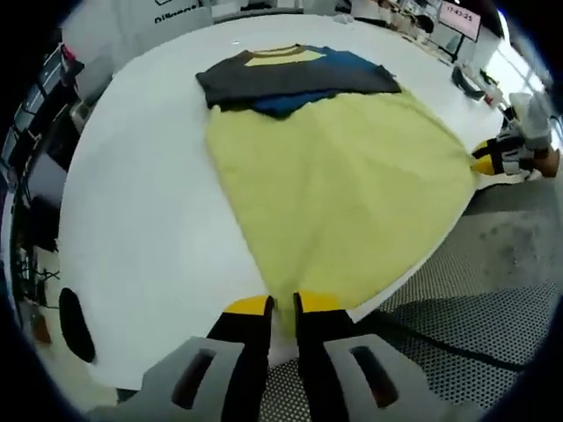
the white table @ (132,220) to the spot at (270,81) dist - 24.1 cm
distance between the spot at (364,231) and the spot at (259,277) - 8.9 cm
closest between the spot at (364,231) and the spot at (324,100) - the spot at (364,231)
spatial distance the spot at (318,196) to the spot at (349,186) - 3.1 cm
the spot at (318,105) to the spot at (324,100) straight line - 1.5 cm
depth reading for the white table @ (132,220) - 14.2 cm
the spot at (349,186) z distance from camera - 15.4 cm
